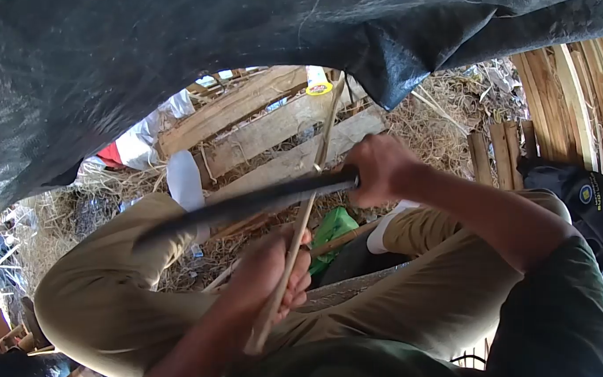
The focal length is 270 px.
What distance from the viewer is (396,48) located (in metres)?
0.433

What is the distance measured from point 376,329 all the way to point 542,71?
738 mm

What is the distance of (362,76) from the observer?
1.626 ft

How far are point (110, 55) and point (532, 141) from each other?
94.4 centimetres

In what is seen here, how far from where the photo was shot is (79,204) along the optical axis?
1152 mm

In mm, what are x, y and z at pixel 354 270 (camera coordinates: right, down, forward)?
(152, 233, 747)

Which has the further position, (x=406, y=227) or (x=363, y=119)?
(x=363, y=119)

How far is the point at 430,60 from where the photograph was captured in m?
0.416

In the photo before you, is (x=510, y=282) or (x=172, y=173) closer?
(x=510, y=282)

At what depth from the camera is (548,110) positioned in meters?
0.470

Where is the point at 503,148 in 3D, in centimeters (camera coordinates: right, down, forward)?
(53.6, -11.3, 57.1)

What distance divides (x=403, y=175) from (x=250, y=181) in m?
0.504

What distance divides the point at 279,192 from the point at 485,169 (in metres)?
0.530

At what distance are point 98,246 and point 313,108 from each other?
25.55 inches

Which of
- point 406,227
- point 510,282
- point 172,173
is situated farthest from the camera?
point 172,173

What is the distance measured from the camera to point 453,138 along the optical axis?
104.8cm

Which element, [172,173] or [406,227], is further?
[172,173]

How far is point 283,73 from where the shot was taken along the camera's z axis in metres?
0.750

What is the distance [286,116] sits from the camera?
75.7 cm

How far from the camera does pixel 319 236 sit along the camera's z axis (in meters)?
0.989

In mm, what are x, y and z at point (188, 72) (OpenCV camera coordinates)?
(-226, -236, 478)

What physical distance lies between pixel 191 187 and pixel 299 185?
0.446 metres

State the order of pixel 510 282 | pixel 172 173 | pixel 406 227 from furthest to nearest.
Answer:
pixel 172 173, pixel 406 227, pixel 510 282
